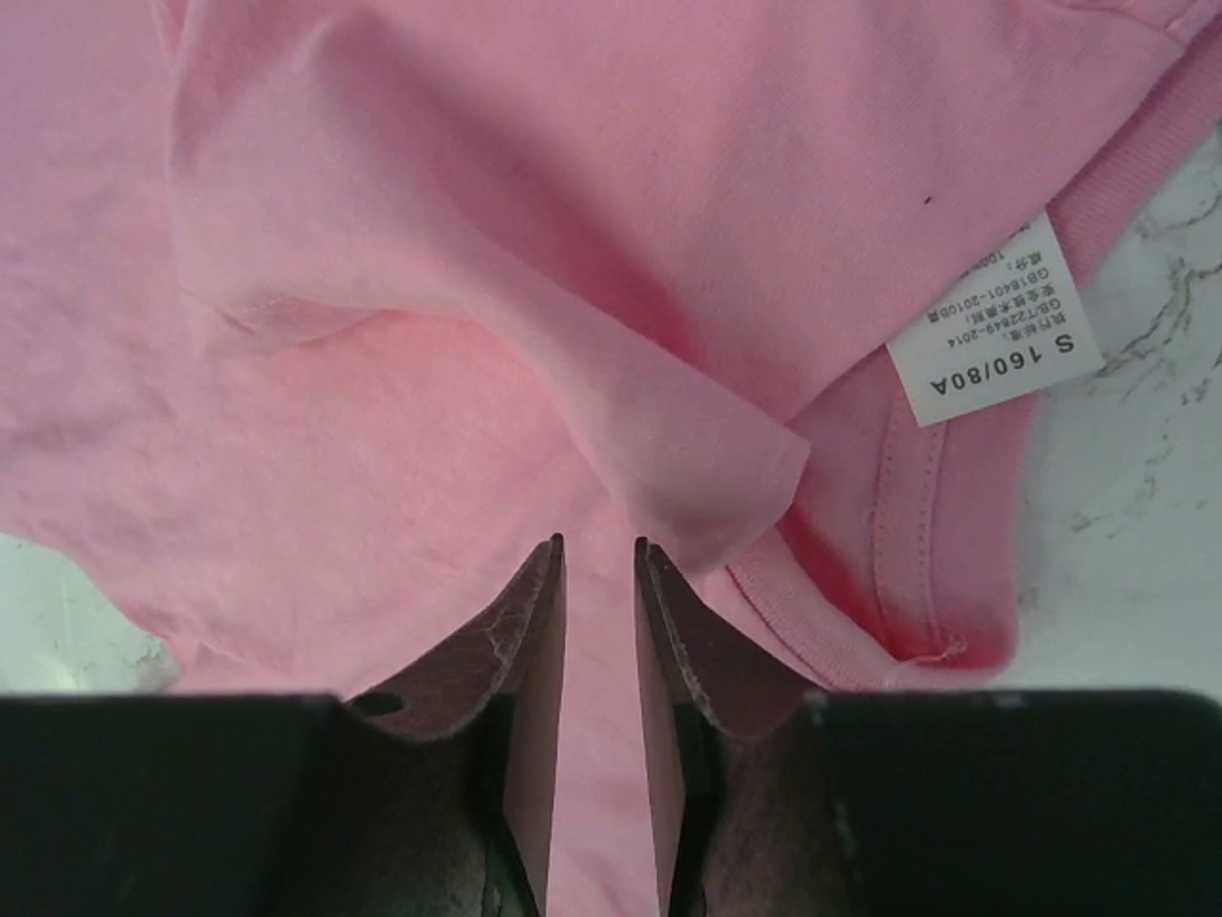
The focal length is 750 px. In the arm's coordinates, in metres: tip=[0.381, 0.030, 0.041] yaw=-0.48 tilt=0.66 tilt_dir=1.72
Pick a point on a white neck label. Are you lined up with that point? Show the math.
White neck label: at (997, 316)
Spot straight below the gripper: (654, 507)
Gap right in the image ≈ 0.064 m
Gap up in the image ≈ 0.049 m
Image right, in the arm's axes = (cos(yaw), sin(yaw)) = (cos(-0.48), sin(-0.48)) = (0.887, -0.462)
Image up, in the arm's axes = (-sin(yaw), cos(yaw)) = (0.462, 0.887)
Move = gap right * image right + gap up * image up = 0.064 * (0.887, -0.462) + 0.049 * (0.462, 0.887) = (0.079, 0.014) m
New position = tip + move = (0.381, 0.030) + (0.079, 0.014) = (0.460, 0.044) m
Length of the move = sqrt(0.079^2 + 0.014^2) = 0.080 m
Lined up (within 0.02 m)? 0.080 >= 0.02, so no
